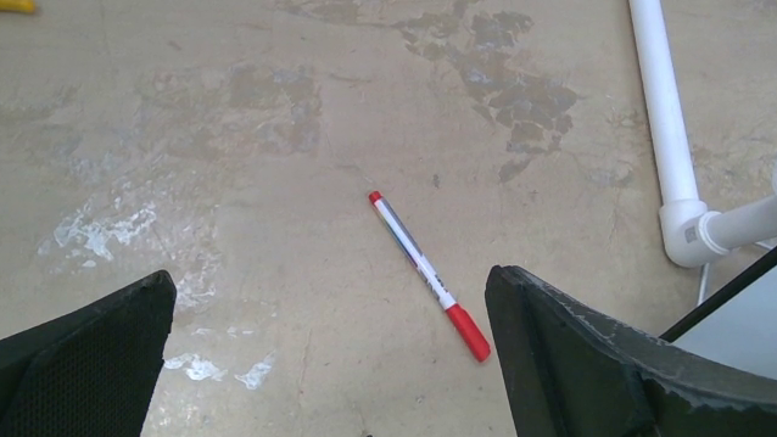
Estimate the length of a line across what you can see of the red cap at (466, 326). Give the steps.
True size: about 4.2 cm
Edge pixels: (453, 306), (487, 358)
Size in the image = sqrt((487 - 453)^2 + (358 - 306)^2) = 62 px
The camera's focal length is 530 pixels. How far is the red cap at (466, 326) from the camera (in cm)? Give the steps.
Depth = focal length * true size / size in the image = 530 * 4.2 / 62 = 35.9 cm
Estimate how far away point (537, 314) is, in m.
0.108
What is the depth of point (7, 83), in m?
0.395
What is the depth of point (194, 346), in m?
0.345
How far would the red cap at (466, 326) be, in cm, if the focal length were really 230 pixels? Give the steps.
Depth = focal length * true size / size in the image = 230 * 4.2 / 62 = 15.6 cm
